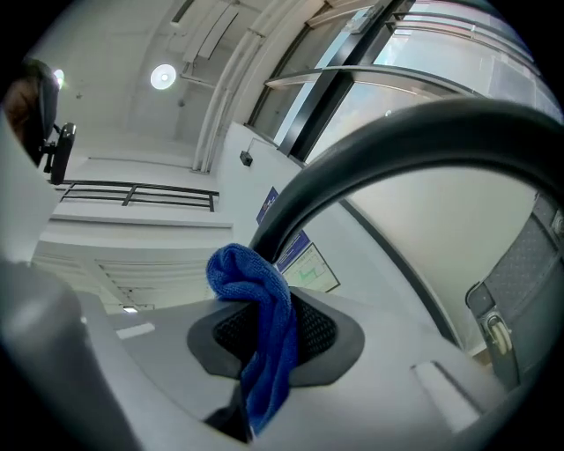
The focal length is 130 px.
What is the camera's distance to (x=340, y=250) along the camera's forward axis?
0.477 m

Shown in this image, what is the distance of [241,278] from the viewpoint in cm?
8.5

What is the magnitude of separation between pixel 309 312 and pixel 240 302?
46 millimetres

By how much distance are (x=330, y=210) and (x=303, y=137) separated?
0.856 m

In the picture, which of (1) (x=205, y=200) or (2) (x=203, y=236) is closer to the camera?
(2) (x=203, y=236)

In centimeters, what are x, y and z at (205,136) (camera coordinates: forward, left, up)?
(218.0, 152.8, 176.6)

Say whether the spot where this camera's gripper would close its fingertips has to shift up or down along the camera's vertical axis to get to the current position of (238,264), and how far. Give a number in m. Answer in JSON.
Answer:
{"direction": "up", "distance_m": 0.026}

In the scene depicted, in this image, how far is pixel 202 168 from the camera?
2613 millimetres

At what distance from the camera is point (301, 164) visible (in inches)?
39.00

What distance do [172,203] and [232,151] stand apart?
1151 millimetres

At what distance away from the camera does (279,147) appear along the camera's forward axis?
3.958 ft

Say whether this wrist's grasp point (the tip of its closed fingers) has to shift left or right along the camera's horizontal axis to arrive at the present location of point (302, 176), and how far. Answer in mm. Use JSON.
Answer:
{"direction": "right", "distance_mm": 17}

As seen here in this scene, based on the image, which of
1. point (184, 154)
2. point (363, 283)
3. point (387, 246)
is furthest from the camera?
point (184, 154)

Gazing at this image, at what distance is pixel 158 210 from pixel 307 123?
1.671 metres

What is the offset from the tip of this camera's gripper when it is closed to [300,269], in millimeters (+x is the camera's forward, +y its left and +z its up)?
(522, -96, -173)

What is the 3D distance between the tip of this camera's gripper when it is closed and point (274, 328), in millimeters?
33

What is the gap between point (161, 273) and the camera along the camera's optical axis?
4.861ft

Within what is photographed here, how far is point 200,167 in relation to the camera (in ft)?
8.584

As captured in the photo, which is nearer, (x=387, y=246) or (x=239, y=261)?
(x=239, y=261)

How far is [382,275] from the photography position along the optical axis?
0.354 m

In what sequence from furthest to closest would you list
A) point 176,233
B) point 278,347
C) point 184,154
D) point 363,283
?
point 184,154 → point 176,233 → point 363,283 → point 278,347

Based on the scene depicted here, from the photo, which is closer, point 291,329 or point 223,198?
point 291,329

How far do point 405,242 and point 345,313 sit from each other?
71.6 cm

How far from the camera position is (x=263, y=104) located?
1971mm

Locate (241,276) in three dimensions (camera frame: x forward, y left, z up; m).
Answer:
(0.085, 0.027, -0.036)

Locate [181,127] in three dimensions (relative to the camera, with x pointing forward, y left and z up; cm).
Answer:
(199.7, 208.1, 199.8)

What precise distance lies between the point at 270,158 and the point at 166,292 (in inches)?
110.09
